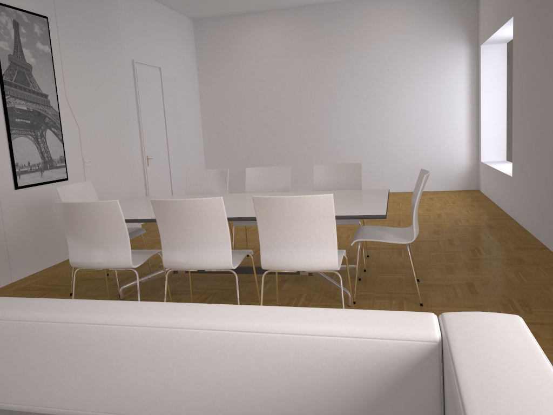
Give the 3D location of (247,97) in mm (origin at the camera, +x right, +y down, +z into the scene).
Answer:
(-561, -1940, 9299)

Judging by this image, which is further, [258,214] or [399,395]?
[258,214]

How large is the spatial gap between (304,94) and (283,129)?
0.77m

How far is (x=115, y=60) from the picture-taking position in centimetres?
643

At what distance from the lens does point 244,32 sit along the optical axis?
29.9ft

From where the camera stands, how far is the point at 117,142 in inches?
253

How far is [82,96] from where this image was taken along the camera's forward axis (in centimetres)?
573

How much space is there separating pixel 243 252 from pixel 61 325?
208 centimetres

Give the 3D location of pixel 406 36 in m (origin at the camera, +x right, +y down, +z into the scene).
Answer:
(2.29, -2.84, 8.44)

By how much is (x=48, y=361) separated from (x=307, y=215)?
5.64 feet

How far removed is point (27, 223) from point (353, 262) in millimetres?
3280

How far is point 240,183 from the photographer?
31.5 feet

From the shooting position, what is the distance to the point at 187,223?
9.68 feet

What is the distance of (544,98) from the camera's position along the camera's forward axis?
4.63 metres

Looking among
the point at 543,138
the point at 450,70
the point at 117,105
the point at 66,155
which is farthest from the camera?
the point at 450,70

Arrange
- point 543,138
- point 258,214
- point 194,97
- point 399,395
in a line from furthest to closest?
point 194,97, point 543,138, point 258,214, point 399,395

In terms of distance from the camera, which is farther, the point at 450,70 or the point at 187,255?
the point at 450,70

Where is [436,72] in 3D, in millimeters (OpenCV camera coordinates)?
(2812, -2190, 8409)

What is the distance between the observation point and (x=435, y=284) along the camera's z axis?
3815 millimetres

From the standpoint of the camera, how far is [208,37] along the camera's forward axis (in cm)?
931

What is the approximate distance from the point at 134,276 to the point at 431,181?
19.6 ft

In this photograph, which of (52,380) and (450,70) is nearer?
(52,380)

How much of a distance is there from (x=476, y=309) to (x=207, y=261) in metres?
1.86
